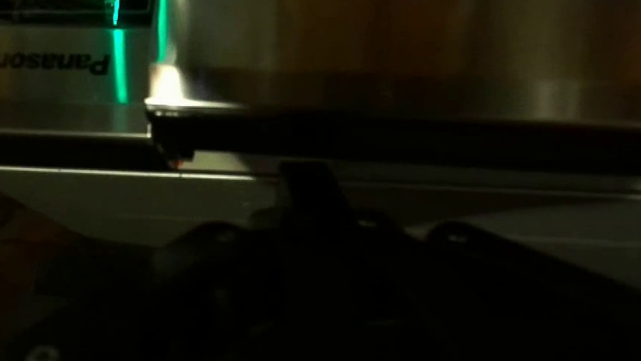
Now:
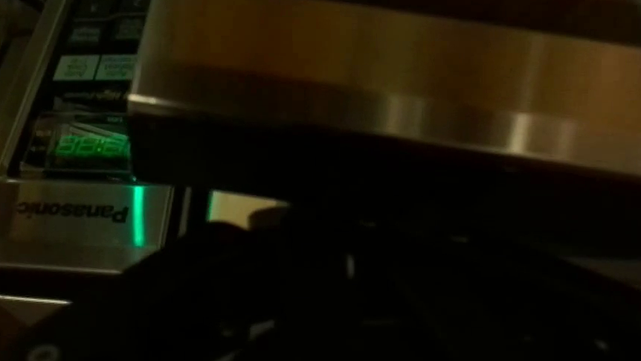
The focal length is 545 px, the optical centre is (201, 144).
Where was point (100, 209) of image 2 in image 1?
[75, 59]
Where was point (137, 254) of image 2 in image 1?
[121, 112]
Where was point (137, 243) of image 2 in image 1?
[121, 100]
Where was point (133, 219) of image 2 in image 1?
[115, 70]
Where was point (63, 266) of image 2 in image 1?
[35, 129]
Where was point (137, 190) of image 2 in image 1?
[118, 34]
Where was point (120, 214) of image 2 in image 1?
[99, 65]
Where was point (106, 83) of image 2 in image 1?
out of view
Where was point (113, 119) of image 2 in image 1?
out of view
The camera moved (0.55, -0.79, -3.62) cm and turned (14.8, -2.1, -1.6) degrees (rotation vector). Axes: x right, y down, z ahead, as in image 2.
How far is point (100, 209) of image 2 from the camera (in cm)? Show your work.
Match in image 1: (75, 59)
Lens distortion: small
With the camera's turn undone = (75, 59) rotated by (-14.8, 2.1, 1.6) degrees = (97, 198)
Parallax in y = 198 - 209 = -11 px
Pixels from centre = 198 - 144 = 54 px
Depth = (focal length * move down - pixels from centre * move ahead) / parallax = (545 * (-0.79) - 54 * (-3.62)) / (-11) = (-430.55 - (-195.48)) / (-11) = -235.07 / (-11) = 21.4 cm
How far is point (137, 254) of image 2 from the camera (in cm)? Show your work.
Match in image 1: (121, 112)
Lens distortion: small
With the camera's turn undone = (121, 112) rotated by (-14.8, 2.1, 1.6) degrees = (139, 252)
Parallax in x = 139 - 137 = 2 px, too small to triangulate
Depth by eye ~ 19.6 cm
